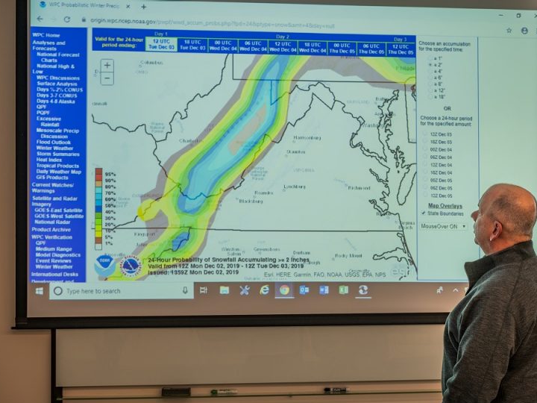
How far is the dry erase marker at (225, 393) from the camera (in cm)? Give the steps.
Edges: (210, 392), (237, 392)
True span across the view ≈ 12.6 cm
Apparent span = 237 - 210 = 27 px
Focal length ≈ 530 px
Distance from the camera = focal length · true span / apparent span = 530 · 12.6 / 27 = 247.3 cm
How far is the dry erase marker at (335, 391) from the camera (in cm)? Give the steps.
Edges: (323, 390), (347, 390)
True span across the view ≈ 11.4 cm
Apparent span = 347 - 323 = 24 px
Distance from the camera = focal length · true span / apparent span = 530 · 11.4 / 24 = 251.8 cm
